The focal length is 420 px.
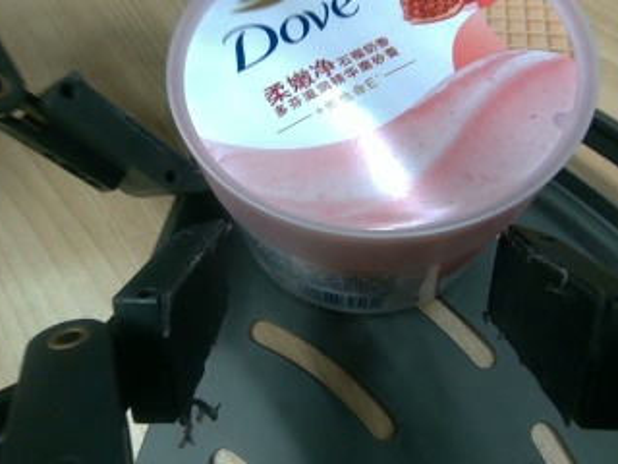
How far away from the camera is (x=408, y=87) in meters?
0.091

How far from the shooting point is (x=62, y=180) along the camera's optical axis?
17.3 centimetres

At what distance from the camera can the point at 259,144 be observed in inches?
3.46

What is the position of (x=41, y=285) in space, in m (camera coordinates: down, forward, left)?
(0.019, 0.155, 0.098)

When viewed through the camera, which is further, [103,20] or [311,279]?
[103,20]

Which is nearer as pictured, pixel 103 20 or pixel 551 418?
pixel 551 418

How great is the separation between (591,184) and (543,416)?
82mm

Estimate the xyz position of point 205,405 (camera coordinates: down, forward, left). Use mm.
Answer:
(55, 134, 33)

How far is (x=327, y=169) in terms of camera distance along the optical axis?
0.084 m

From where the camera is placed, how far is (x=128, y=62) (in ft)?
0.647

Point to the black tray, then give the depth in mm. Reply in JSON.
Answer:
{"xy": [364, 385], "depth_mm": 134}

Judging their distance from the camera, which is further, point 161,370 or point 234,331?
point 234,331

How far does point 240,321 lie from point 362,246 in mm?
76

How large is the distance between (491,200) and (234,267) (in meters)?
0.096

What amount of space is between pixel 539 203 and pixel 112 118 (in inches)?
5.66

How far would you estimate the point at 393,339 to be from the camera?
0.456 ft

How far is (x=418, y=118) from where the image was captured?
88mm

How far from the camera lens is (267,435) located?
0.425 feet
